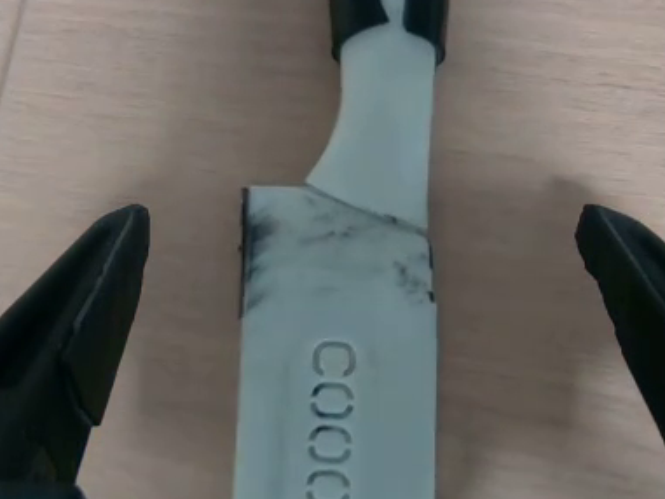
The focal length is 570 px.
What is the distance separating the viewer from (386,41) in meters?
0.134

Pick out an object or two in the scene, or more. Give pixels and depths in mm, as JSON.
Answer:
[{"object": "blade", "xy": [335, 391], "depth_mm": 117}]

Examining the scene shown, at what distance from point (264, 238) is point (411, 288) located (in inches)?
1.34

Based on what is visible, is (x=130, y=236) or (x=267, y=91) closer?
(x=130, y=236)

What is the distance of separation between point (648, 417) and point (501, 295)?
43mm

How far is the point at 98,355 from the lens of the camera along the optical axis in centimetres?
9.4

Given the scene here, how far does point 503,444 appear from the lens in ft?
0.433

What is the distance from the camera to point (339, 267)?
0.123m

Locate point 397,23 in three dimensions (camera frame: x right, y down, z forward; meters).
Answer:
(0.016, -0.054, 0.134)

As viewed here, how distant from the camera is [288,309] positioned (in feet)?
0.396

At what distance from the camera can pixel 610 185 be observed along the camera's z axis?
14.4 cm

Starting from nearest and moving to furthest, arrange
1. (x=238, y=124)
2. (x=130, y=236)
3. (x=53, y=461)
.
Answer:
1. (x=53, y=461)
2. (x=130, y=236)
3. (x=238, y=124)

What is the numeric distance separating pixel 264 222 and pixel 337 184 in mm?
19

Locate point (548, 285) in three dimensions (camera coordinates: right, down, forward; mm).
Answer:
(53, 9, 139)

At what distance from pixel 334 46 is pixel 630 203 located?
0.085m

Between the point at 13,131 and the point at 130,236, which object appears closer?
the point at 130,236

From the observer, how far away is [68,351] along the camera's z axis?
0.271 ft

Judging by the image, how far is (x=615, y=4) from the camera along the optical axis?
15.6cm
